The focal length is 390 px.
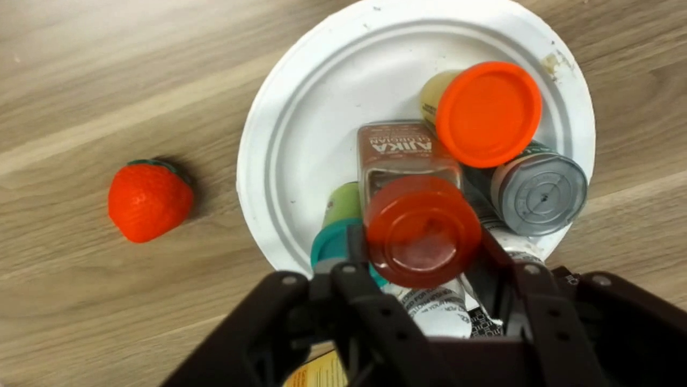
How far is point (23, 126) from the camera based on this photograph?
0.241 meters

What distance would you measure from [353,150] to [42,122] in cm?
19.1

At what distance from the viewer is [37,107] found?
0.237 m

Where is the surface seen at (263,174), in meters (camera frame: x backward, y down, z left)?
(-0.239, -0.013, 0.049)

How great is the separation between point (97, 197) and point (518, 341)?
267 millimetres

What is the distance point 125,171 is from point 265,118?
8.5cm

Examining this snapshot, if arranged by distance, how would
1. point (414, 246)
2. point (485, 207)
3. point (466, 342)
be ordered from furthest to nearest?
point (485, 207) → point (414, 246) → point (466, 342)

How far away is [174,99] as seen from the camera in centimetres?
23.8

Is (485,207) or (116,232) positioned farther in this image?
(116,232)

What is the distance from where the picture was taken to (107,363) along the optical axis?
0.322m

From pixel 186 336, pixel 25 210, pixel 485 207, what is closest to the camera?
pixel 485 207

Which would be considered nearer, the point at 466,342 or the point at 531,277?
the point at 466,342

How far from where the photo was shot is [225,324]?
9.8 cm

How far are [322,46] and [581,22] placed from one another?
0.151m

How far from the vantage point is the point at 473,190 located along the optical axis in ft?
0.794

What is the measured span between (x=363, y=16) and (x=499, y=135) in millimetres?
93

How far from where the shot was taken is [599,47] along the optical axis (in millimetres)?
233

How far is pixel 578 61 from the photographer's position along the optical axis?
236 mm

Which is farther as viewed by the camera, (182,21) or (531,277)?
(182,21)

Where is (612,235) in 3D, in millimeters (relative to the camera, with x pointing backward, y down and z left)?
(-289, 29, -196)

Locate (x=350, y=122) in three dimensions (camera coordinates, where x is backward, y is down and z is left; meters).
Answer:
(-0.244, -0.045, -0.003)

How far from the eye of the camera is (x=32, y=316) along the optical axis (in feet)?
0.984

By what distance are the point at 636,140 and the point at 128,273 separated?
0.362 meters
